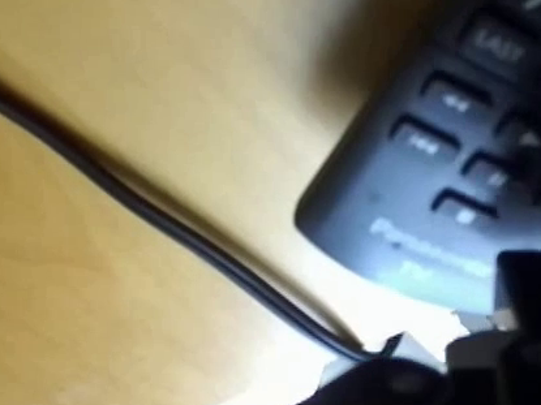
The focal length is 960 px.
camera depth of point [159, 235]: 214 millimeters.
camera proximity point [21, 18] vs point [270, 263]: Point [21, 18].
point [270, 263] to point [21, 18] straight line: 75 millimeters.
point [364, 216] ↔ point [159, 235] distance: 59 millimeters.
point [207, 97]–point [381, 136] distance: 42 millimeters.
